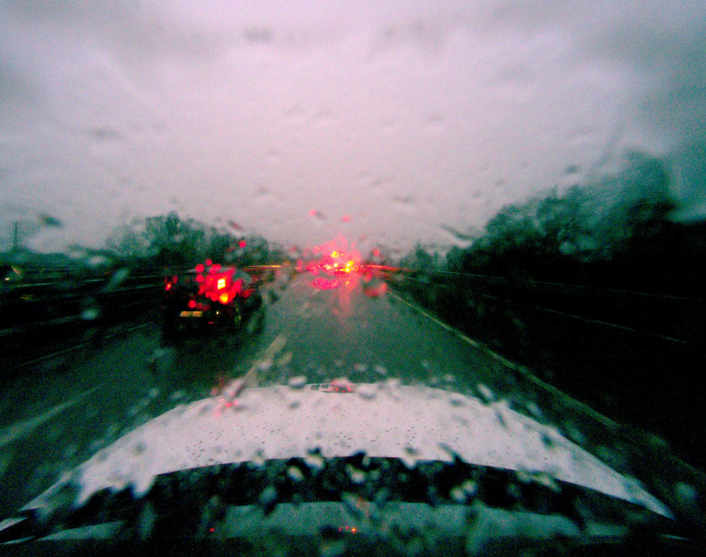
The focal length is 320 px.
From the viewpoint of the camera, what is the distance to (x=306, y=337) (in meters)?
6.62

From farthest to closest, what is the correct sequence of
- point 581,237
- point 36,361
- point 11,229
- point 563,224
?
point 11,229 > point 563,224 > point 581,237 > point 36,361

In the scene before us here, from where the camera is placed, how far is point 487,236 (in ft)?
49.3

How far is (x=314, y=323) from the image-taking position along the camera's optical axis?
806 centimetres

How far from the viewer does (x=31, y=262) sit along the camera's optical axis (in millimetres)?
19743

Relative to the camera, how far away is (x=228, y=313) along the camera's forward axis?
20.5ft

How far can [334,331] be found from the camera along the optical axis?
710cm

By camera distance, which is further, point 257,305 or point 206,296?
point 257,305

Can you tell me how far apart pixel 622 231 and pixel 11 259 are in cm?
3049

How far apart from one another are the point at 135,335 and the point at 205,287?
1392 millimetres

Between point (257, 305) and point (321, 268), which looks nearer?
point (257, 305)

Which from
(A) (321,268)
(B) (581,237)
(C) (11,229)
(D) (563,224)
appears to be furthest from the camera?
(A) (321,268)

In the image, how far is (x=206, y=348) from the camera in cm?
565

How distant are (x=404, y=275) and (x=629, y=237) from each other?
1099 cm

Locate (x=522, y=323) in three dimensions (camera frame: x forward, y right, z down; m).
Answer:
(7.86, 3.93, 1.03)

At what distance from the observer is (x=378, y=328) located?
7.45 m

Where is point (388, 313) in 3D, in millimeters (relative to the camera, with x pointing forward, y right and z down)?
(9405, 1005, 988)

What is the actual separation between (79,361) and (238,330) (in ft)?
9.32

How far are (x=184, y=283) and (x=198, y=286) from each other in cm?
25

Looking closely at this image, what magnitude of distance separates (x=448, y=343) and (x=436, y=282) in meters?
6.73

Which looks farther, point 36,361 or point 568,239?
point 568,239

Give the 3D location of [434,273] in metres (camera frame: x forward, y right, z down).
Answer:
(12.33, 3.04, -0.22)

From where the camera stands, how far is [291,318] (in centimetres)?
881
